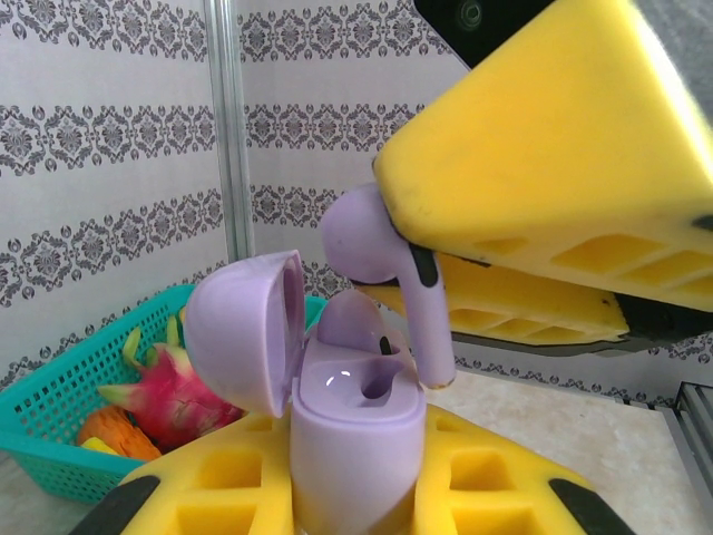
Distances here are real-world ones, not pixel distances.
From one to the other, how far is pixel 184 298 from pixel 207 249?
11.7cm

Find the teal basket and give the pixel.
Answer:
(67, 435)

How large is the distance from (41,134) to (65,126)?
30 millimetres

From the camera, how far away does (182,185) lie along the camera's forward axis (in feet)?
2.256

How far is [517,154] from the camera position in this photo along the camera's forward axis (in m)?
0.054

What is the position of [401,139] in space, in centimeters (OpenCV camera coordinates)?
(0.7, -1.8, 6.1)

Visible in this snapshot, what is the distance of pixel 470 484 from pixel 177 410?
0.443m

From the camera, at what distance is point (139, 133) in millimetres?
601

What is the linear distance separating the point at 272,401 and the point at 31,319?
0.558 meters

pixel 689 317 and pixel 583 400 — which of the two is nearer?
pixel 689 317

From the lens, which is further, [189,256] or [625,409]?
[189,256]

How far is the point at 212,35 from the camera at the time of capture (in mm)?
689

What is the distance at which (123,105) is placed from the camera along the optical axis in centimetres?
57.1

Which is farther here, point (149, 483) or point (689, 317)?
point (689, 317)

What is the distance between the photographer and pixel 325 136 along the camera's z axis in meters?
0.702

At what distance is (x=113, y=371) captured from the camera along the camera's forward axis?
1.798 ft

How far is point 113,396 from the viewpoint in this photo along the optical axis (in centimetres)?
45.2

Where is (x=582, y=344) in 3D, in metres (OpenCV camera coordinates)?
(0.054, 0.017, 0.101)

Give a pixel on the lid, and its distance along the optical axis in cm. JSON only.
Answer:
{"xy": [244, 329], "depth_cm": 6.3}

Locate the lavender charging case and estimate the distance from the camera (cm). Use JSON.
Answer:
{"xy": [357, 435], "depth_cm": 5.7}
